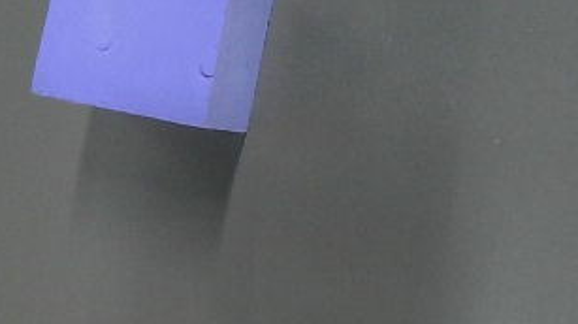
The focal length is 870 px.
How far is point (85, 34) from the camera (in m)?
0.29
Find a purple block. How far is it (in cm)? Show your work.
Position in the image: (155, 27)
Opposite edges: (50, 6), (260, 49)
Apparent size = √((260 − 50)² + (49 − 6)²) = 214 px
Real size ≈ 7.6 cm
Depth = focal length × real size / apparent size = 870 × 7.6 / 214 = 30.9 cm
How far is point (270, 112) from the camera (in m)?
0.35
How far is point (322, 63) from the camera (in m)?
0.35
